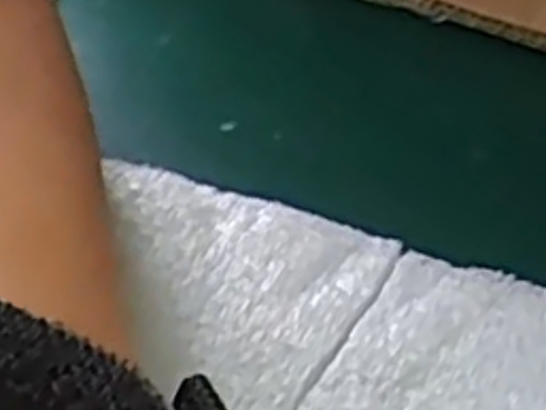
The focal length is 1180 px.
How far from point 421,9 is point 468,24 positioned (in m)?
0.015

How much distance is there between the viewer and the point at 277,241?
26.5cm

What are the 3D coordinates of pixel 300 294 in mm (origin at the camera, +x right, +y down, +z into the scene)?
(6, 19, 253)

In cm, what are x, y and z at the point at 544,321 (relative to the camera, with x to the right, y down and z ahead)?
(5.7, 2.5, 24.7)

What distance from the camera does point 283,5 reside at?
35.5 centimetres

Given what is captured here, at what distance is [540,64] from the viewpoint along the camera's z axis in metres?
0.327

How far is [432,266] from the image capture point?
260mm

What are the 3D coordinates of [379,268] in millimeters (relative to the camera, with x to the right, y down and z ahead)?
(23, 14, 260)

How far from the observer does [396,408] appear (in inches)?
9.13

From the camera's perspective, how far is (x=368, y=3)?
0.350m

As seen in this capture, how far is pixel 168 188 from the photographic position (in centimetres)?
27.9

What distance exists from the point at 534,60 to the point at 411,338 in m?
0.118

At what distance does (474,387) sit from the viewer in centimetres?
23.5

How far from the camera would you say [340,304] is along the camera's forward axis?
0.818 feet
